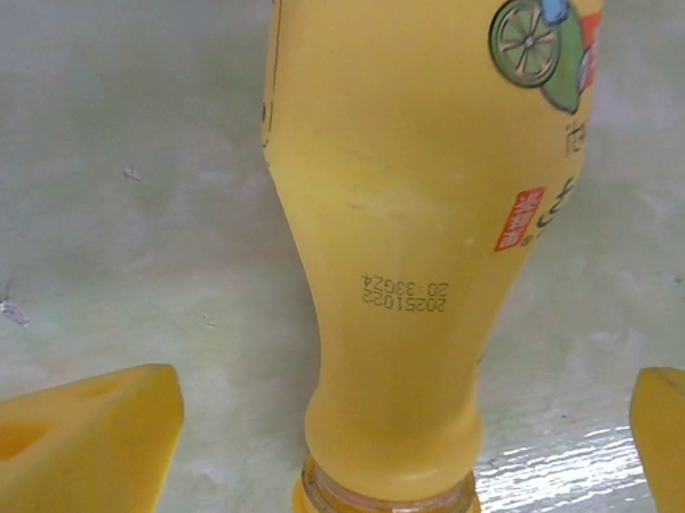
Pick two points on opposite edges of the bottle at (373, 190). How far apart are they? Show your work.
Real size ≈ 5.2 cm
Edge pixels: (273, 182), (559, 207)
Size in pixels = √((559 - 273)² + (207 - 182)²) = 287 px
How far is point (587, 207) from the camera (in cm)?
15.5
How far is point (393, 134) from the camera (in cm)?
8.2
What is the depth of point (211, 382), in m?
0.14
